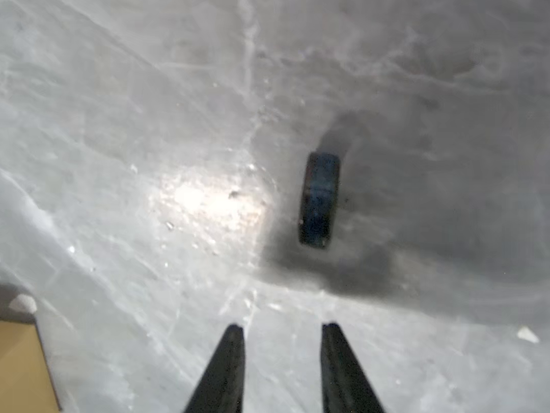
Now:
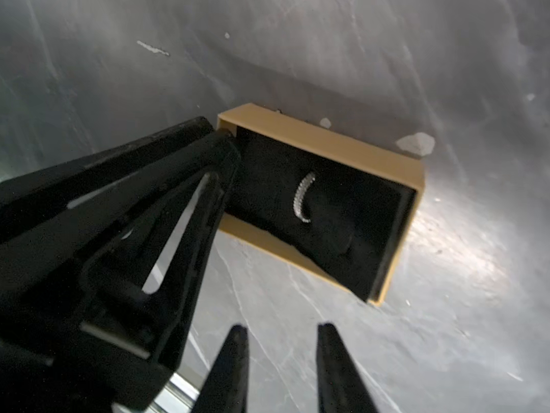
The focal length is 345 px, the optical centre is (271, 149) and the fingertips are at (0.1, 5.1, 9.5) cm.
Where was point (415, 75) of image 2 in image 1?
out of view
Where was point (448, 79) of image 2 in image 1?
[12, 247]
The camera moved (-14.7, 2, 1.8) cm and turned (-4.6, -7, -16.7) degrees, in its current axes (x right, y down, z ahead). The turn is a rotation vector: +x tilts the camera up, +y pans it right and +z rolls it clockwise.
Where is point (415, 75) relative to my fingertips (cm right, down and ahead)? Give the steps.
Match in image 1: out of view, so can't triangulate
Depth by eye ≈ 12.5 cm
Right of the camera ≈ 5.2 cm
Down from the camera ≈ -2.5 cm
Offset = (right, down, depth) - fingertips = (5.2, -2.5, 12.5) - (0.1, 5.1, 9.5) = (5.1, -7.6, 3.0) cm
Would closing now pinch that exact spot? no
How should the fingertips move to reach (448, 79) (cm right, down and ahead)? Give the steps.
Match in image 1: (12, 247)
Lens distortion: small
With the camera's turn undone = (12, 247) rotated by (4.6, 7, 16.7) degrees = (63, 146)
Parallax in x = 63 - 448 = -385 px
Pixels from centre = 63 - 271 = -208 px
Depth = (focal length × move right - pixels from centre × move ahead) / parallax = (345 × (-14.7) - (-208) × 1.8) / (-385) = (-5071.5 - (-374.4)) / (-385) = -4697.1 / (-385) = 12.2 cm
Right of the camera ≈ 6.2 cm
Down from the camera ≈ -2.3 cm
Offset = (right, down, depth) - fingertips = (6.2, -2.3, 12.2) - (0.1, 5.1, 9.5) = (6.1, -7.4, 2.7) cm
Would closing now pinch that exact spot? no
